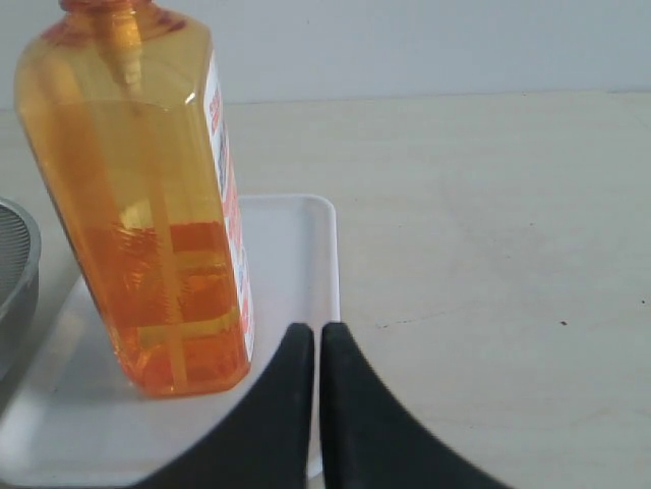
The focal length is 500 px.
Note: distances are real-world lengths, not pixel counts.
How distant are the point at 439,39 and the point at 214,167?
494 mm

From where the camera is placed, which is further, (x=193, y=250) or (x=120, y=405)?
(x=120, y=405)

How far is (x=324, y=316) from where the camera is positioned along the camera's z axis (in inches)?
14.23

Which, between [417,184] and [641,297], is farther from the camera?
[417,184]

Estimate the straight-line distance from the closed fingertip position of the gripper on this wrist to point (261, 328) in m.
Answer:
0.243

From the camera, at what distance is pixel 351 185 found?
19.78 inches

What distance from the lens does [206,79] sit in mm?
218

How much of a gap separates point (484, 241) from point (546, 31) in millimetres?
352

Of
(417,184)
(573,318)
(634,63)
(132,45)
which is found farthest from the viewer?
(634,63)

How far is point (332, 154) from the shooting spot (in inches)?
21.97

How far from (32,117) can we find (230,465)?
18.5 centimetres

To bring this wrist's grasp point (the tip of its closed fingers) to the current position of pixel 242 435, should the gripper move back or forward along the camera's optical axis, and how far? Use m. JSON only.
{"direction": "back", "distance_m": 0.049}

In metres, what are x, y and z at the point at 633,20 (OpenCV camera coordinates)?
(0.379, -0.248, 0.618)

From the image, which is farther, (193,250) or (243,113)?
(243,113)

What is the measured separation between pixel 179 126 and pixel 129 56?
33 mm

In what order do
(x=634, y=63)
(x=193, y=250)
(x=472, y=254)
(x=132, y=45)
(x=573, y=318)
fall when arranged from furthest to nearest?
(x=634, y=63) > (x=472, y=254) > (x=573, y=318) > (x=193, y=250) > (x=132, y=45)

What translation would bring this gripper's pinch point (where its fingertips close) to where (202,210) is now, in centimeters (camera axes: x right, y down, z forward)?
(-5.5, -3.8, 11.3)

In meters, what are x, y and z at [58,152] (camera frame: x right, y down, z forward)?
(-0.107, -0.029, 0.205)

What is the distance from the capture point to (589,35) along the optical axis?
0.629 meters

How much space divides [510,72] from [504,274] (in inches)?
14.60

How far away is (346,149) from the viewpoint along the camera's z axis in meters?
0.566

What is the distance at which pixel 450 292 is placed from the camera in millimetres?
378

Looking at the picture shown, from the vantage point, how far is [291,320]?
361 mm

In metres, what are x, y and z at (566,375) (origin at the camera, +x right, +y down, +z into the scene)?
(0.151, 0.094, 0.315)

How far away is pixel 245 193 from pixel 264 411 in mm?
428

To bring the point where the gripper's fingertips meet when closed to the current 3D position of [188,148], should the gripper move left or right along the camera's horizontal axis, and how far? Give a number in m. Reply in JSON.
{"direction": "left", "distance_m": 0.057}

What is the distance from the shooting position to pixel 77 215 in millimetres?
224
